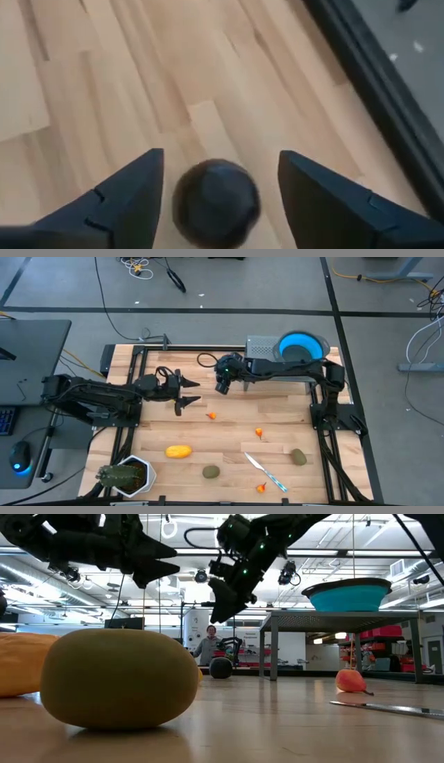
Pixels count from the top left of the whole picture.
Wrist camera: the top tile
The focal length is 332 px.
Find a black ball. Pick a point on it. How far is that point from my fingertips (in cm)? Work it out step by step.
Where the fingertips would meet: at (228, 161), depth: about 10.9 cm
Black ball: at (217, 205), depth: about 19.1 cm
Forward = object depth - fingertip depth = 19.1 - 10.9 = 8.2 cm
Right of the fingertips: about 0.1 cm
Down from the fingertips: about 4.0 cm
Straight-line distance = sqrt(forward^2 + right^2 + down^2) = sqrt(8.2^2 + 0.1^2 + 4.0^2) = 9.1 cm
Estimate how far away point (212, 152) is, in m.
0.251
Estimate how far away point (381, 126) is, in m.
0.289
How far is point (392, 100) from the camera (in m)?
0.287
